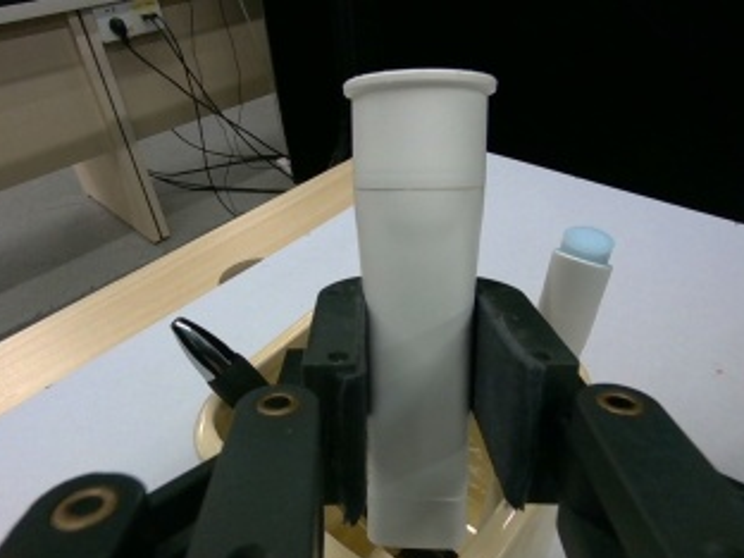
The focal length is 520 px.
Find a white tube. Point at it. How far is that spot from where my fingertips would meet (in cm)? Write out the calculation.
Where the fingertips would meet: pixel (418, 320), depth ≈ 11.4 cm
White tube: pixel (580, 268), depth ≈ 10.5 cm
Ahead = object depth - fingertip depth = 10.5 - 11.4 = -0.9 cm
Right of the fingertips ≈ 3.2 cm
Down from the fingertips ≈ -1.1 cm
Straight-line distance = √(ahead² + right² + down²) = √((-0.9)² + 3.2² + (-1.1)²) = 3.5 cm
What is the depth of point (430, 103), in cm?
8.2
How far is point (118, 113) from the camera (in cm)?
145.8
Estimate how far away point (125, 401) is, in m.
0.284
